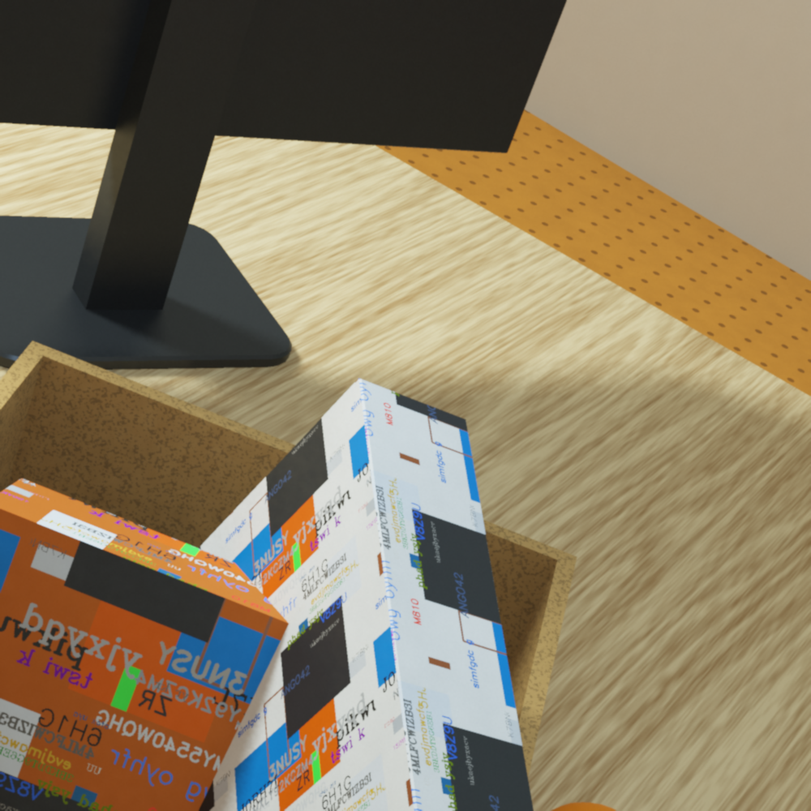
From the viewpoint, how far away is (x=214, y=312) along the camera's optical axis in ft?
4.289

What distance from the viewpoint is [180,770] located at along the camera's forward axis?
81.8 cm

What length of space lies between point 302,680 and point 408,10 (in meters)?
0.609

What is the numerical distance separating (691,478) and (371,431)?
585 mm

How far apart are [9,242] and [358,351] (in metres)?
0.246

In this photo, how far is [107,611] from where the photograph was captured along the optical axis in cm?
81.1

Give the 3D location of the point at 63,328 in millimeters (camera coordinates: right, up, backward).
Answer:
(-215, 48, -1231)

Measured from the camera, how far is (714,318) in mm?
3199

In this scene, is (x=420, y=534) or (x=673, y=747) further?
(x=673, y=747)

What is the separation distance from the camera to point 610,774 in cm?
105.8

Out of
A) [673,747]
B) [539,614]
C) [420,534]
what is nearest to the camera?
[420,534]

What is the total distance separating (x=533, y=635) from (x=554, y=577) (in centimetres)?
3.3

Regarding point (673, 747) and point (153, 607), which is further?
point (673, 747)

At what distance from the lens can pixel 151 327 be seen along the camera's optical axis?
1266 millimetres

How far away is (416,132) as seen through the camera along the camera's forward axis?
1.334 meters

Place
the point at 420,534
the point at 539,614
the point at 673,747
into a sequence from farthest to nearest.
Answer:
the point at 673,747 → the point at 539,614 → the point at 420,534

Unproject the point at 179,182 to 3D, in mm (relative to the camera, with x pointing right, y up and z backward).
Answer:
(-142, 141, -1232)

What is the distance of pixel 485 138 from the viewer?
1.367m

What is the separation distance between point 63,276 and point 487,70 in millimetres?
318

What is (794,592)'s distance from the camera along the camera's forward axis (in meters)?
1.271

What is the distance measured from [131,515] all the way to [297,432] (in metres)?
0.224

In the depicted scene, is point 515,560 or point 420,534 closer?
point 420,534

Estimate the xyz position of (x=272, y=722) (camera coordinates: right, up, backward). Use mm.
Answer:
(-54, -128, -792)
